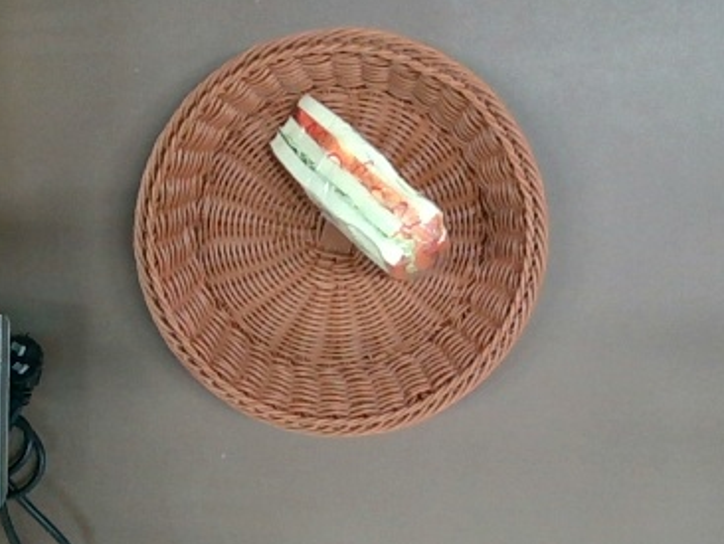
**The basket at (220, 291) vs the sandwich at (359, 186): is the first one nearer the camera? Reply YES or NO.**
NO.

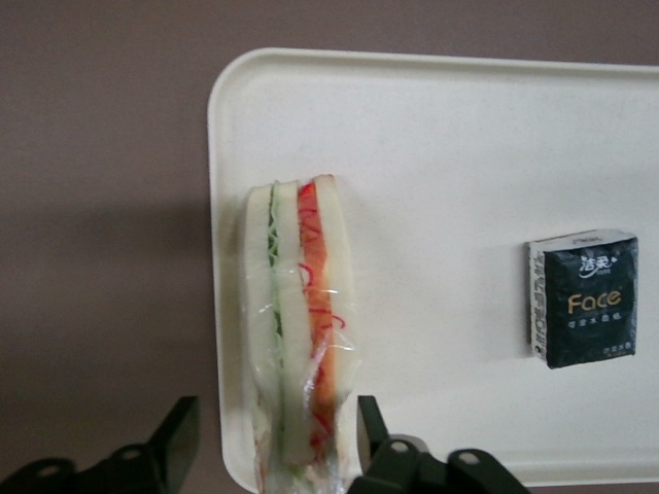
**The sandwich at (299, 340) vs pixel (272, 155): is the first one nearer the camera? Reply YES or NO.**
YES.

